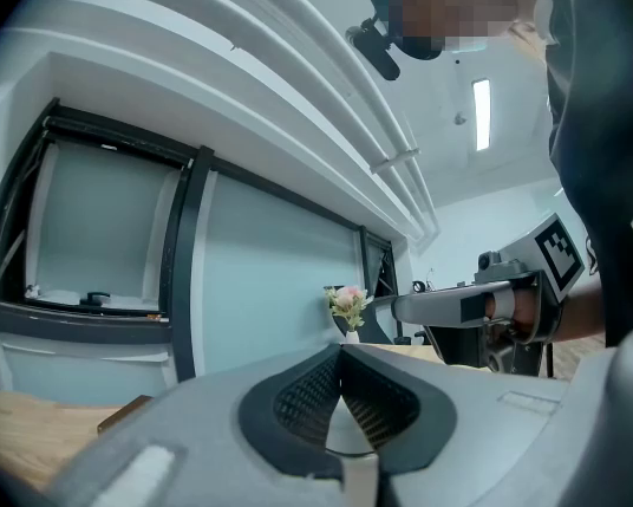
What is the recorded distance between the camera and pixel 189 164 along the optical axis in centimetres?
77.8

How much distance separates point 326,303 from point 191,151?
4.497ft

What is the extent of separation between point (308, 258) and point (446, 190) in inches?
128.38

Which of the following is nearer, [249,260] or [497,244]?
[249,260]

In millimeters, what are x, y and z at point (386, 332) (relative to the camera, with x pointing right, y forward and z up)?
(931, 2152, -1072)

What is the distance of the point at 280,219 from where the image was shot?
50.59 inches

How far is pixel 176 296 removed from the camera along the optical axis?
63.5 cm

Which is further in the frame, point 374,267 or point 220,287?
point 374,267

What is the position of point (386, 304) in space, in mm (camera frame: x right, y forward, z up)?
(982, 2327, -719)

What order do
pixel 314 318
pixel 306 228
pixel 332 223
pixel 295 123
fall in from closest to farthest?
1. pixel 295 123
2. pixel 314 318
3. pixel 306 228
4. pixel 332 223

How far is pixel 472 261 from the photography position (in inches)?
93.50

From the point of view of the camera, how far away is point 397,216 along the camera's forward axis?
2.233 m

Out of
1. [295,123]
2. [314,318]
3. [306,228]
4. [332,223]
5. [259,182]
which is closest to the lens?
[295,123]

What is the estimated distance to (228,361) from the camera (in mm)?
811

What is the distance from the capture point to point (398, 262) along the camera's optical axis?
8.368 feet

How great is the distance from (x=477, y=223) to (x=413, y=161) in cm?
235.1

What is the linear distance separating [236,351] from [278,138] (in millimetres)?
1182

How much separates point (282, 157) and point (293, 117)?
260 millimetres

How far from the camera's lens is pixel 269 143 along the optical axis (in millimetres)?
865

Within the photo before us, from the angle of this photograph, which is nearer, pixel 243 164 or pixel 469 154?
pixel 243 164

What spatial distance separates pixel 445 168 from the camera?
275.0 centimetres

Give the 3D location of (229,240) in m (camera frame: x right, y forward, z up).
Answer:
(-0.495, 0.981, 0.076)

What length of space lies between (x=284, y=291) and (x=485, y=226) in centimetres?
342.0
